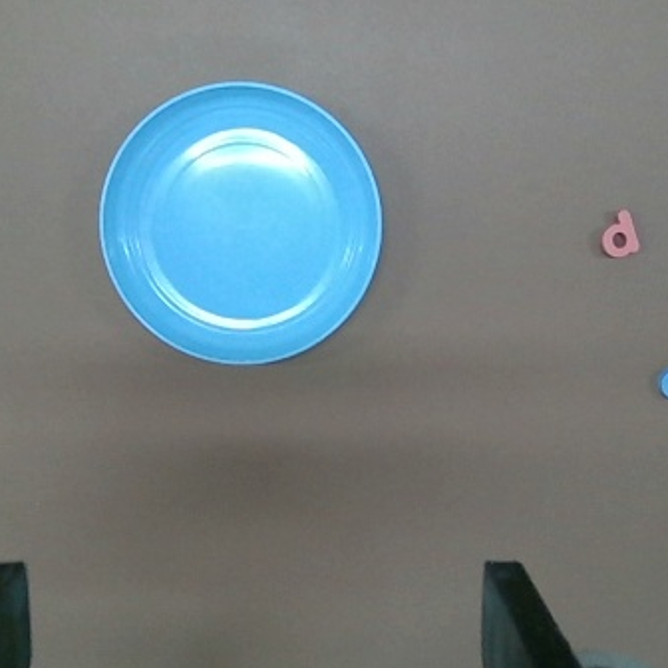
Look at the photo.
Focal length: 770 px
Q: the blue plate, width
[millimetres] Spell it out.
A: one hundred ninety-six millimetres
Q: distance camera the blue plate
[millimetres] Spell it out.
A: five hundred fifty-three millimetres
